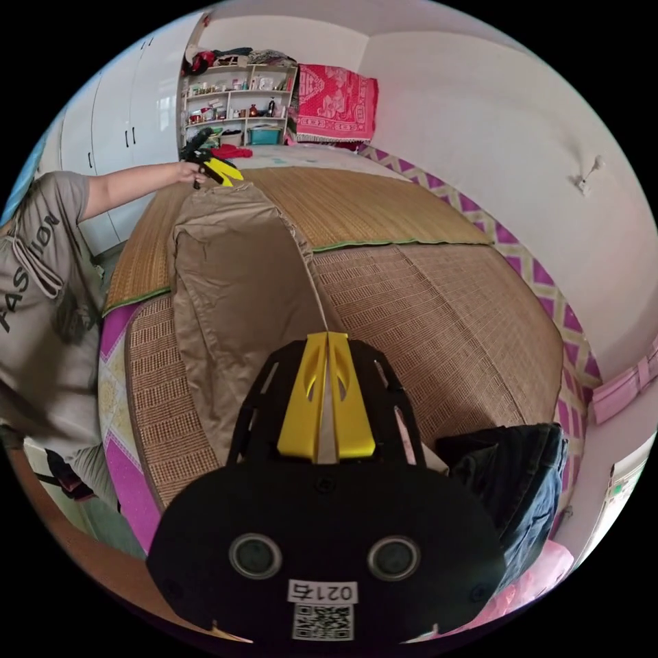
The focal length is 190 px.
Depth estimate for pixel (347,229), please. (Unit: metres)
~0.767 m
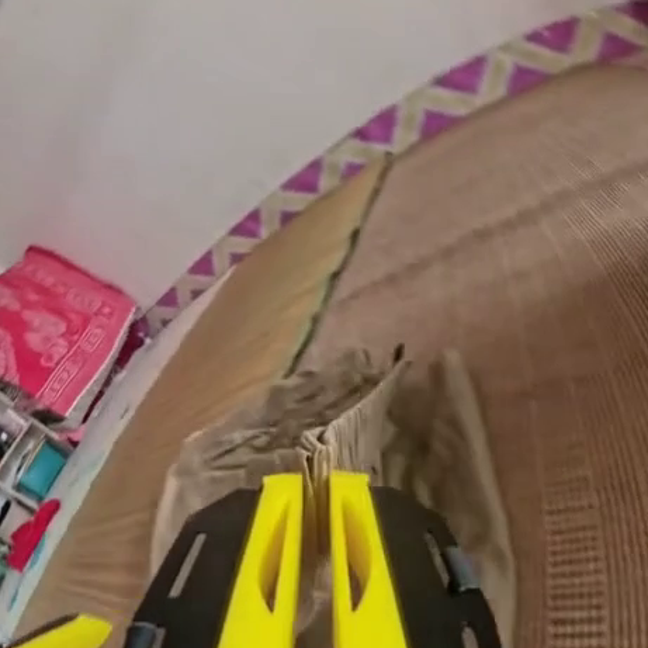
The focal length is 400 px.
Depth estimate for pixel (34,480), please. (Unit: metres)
~2.670 m
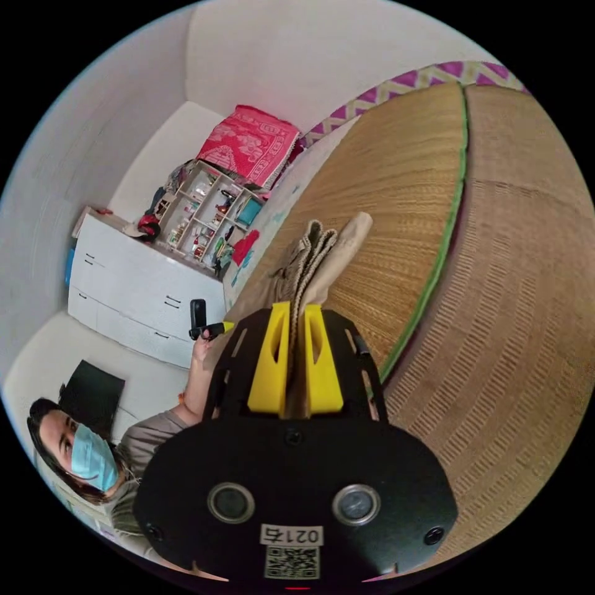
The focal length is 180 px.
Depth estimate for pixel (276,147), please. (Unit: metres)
~2.053 m
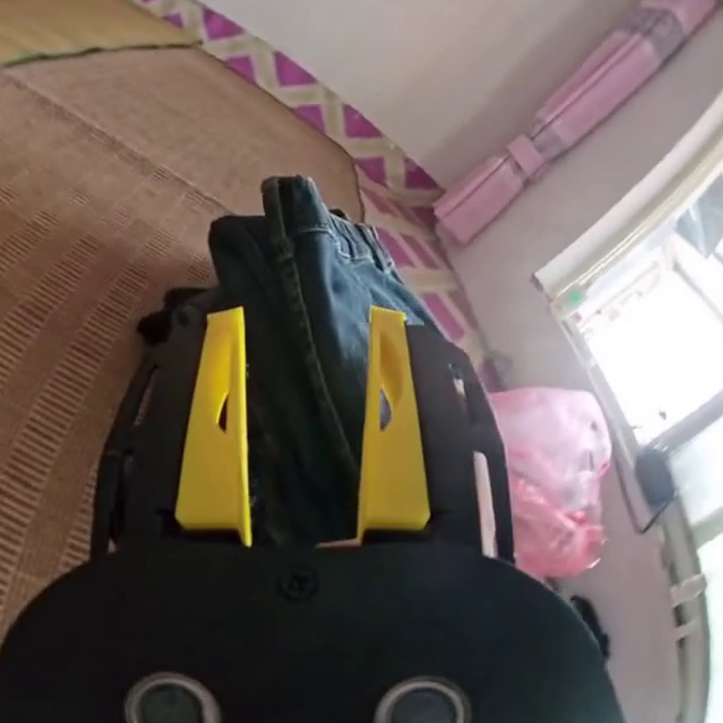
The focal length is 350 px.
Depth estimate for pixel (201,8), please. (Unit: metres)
~1.221 m
